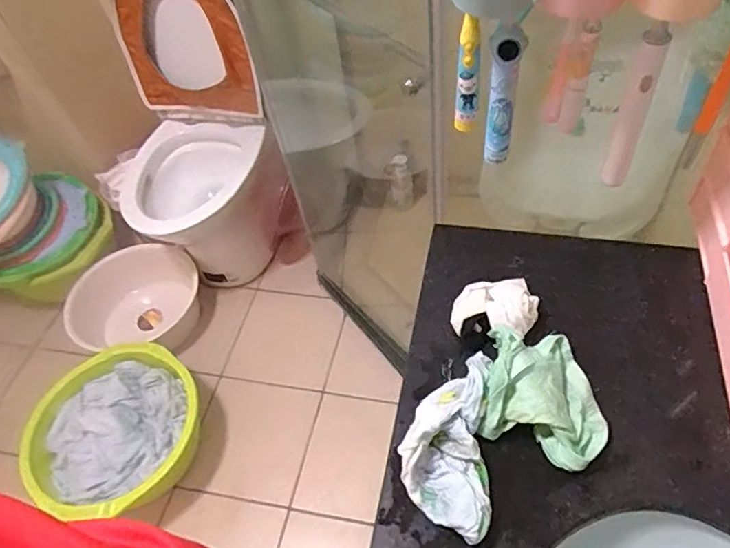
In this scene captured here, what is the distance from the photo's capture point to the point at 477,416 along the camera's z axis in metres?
0.49

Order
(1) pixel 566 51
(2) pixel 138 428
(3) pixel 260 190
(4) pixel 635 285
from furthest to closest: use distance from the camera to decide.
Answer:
1. (3) pixel 260 190
2. (2) pixel 138 428
3. (4) pixel 635 285
4. (1) pixel 566 51

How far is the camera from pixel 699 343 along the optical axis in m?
0.54

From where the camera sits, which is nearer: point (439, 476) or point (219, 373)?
point (439, 476)

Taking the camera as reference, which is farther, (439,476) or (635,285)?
(635,285)

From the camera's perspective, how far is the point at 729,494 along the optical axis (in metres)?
0.46

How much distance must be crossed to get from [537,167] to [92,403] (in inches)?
51.98

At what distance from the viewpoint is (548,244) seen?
64.8 cm

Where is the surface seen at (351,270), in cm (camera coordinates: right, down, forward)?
(-3.9, -1.0, 168.5)

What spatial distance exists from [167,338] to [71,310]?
343mm

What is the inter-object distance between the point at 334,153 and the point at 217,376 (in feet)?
2.38

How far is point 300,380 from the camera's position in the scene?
1.49 metres

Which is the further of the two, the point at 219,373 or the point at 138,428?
the point at 219,373

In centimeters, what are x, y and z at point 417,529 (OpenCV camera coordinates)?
(4.8, 23.1, 47.3)

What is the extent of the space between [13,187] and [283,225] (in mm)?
737

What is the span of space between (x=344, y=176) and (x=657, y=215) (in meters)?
0.96

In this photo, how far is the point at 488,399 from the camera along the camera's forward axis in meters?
0.49

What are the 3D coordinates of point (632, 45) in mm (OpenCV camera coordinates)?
(238, -203, 453)

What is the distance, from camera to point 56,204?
61.51 inches

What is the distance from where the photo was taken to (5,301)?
1687 mm

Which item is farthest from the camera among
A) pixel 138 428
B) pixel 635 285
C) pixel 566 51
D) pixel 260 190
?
pixel 260 190

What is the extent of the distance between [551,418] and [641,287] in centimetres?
21.4

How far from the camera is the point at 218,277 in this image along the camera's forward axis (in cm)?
171.3
